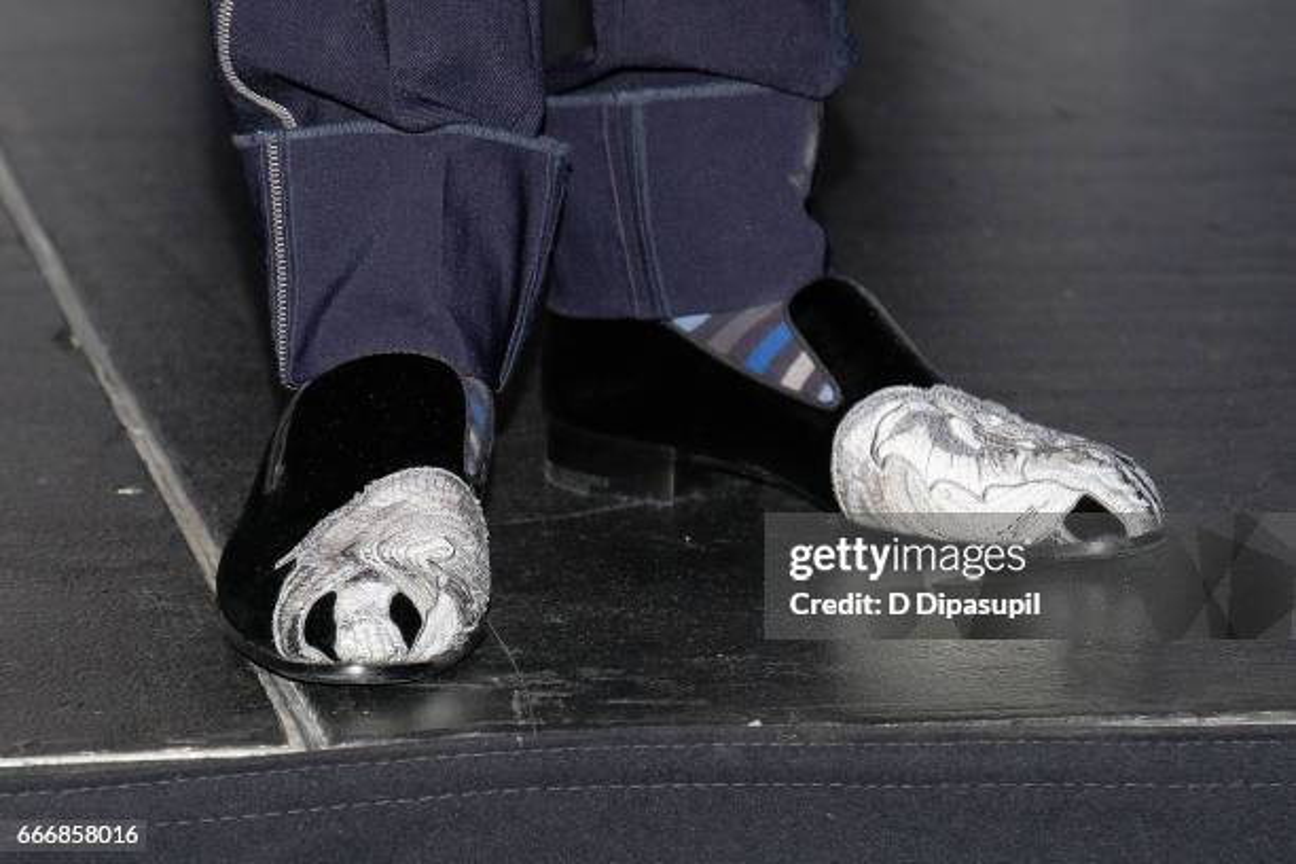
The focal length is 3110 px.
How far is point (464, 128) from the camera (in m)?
1.246
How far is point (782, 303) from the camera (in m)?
1.367
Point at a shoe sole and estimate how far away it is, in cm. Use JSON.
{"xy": [352, 668], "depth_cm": 117.1}
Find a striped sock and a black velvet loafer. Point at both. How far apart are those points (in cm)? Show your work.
Striped sock: pixel (763, 350), depth ≈ 136.6 cm
Black velvet loafer: pixel (824, 426), depth ≈ 133.6 cm
Gap in the image plane ≈ 4.2 cm
Depth gap = 136.6 - 133.6 = 3.0 cm
Straight-line distance = √(gap in the image plane² + depth gap²) = √(4.2² + 3.0²) = 5.2 cm
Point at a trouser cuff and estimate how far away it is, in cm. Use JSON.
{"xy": [405, 242], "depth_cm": 125.1}
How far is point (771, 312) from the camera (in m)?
1.369
